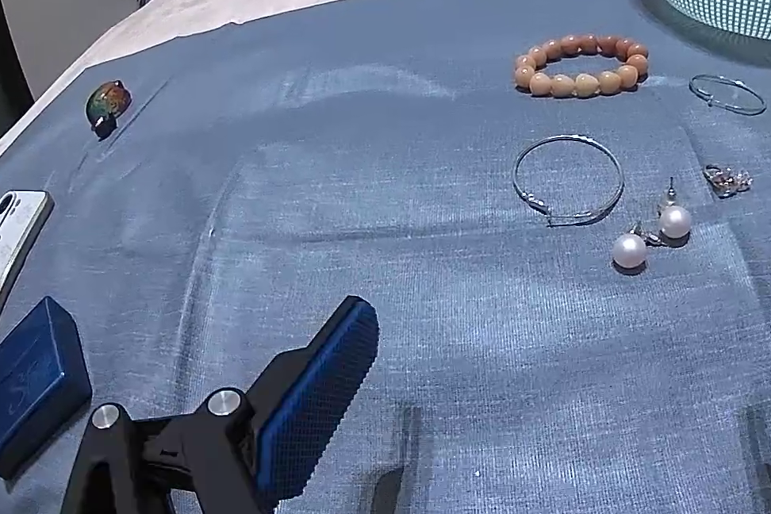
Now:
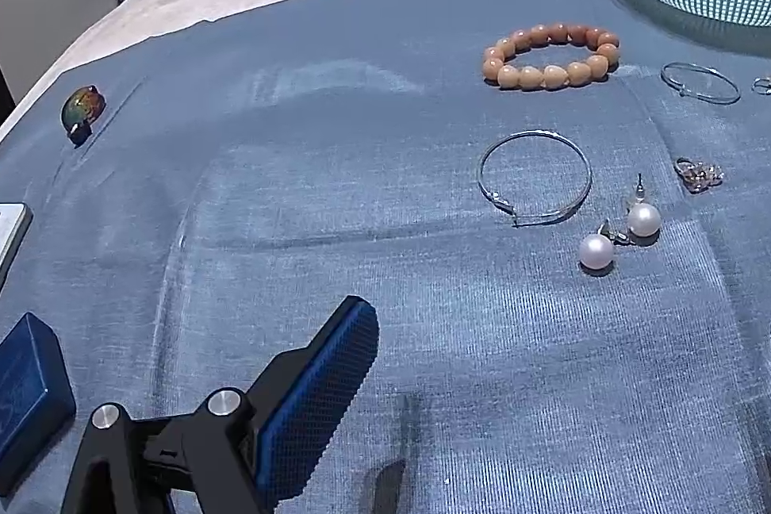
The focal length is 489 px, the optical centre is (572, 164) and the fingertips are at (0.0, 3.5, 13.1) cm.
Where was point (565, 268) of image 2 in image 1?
[598, 267]
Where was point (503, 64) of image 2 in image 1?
[534, 72]
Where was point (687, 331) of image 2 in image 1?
[717, 330]
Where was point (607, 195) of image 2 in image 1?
[639, 198]
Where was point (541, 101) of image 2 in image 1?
[572, 108]
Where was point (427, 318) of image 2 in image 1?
[462, 313]
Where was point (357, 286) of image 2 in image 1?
[391, 281]
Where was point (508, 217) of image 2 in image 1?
[542, 217]
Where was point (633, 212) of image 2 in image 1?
[664, 214]
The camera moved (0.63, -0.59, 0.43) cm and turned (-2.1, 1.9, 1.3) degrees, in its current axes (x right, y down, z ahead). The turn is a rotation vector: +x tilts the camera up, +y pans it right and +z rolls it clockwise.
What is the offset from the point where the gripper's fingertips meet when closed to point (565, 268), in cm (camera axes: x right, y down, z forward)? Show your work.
Match in image 1: (598, 267)
Lens distortion: small
With the camera's turn undone = (598, 267) rotated by (2.1, -1.9, -1.3) degrees = (584, 248)
Shift in y = 248 − 268 = -20 px
Pixels from centre = 248 − 164 = 84 px
Depth = (focal length × move down − pixels from centre × move ahead) ÷ shift = (489 × (-0.59) − 84 × 0.43) ÷ (-20) = (-288.51 − 36.12) ÷ (-20) = -324.63 ÷ (-20) = 16.2 cm
Right of the camera = (x − centre x) × depth ÷ focal length = (565 − 572) × 16.2 ÷ 489 = -0.2 cm
Down from the camera = (y − centre y) × depth ÷ focal length = (268 − 164) × 16.2 ÷ 489 = 3.4 cm
Offset = (right, down, depth) − fingertips = (-0.2, 3.4, 16.2) − (0.0, 3.5, 13.1) = (-0.2, -0.1, 3.1) cm
Would the fingertips close on that exact spot? no
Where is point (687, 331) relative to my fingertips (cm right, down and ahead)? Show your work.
Match in image 1: (717, 330)
Lens distortion: significant, but it mostly cancels in the depth
With the camera's turn undone = (717, 330) rotated by (2.1, -1.9, -1.3) degrees = (701, 306)
Shift in y = 306 − 331 = -25 px
Pixels from centre = 306 − 164 = 142 px
Depth = (focal length × move down − pixels from centre × move ahead) ÷ shift = (489 × (-0.59) − 142 × 0.43) ÷ (-25) = (-288.51 − 61.06) ÷ (-25) = -349.57 ÷ (-25) = 14.0 cm
Right of the camera ≈ 3.5 cm
Down from the camera ≈ 5.1 cm
Offset = (right, down, depth) − fingertips = (3.5, 5.1, 14.0) − (0.0, 3.5, 13.1) = (3.5, 1.6, 0.9) cm
Would the fingertips close on that exact spot? no
